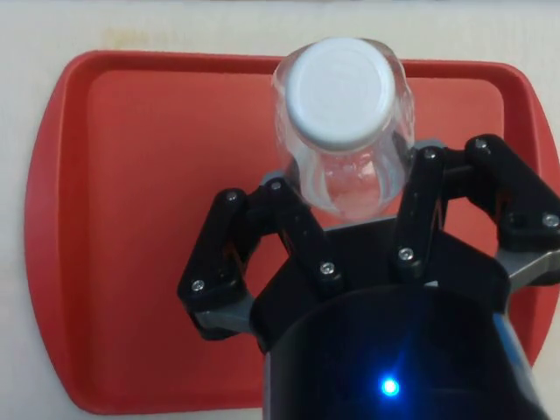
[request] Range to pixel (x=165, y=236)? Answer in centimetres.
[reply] roughly 40.2 centimeters
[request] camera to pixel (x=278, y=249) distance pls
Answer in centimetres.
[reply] roughly 41.1 centimeters
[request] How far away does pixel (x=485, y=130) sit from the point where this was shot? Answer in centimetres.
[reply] roughly 43.1 centimeters
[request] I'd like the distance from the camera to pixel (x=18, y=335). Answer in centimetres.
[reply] roughly 39.1 centimeters
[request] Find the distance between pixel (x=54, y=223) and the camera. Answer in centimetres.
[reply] roughly 36.8 centimeters
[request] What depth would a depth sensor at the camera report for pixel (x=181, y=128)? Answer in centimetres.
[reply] roughly 40.2 centimeters
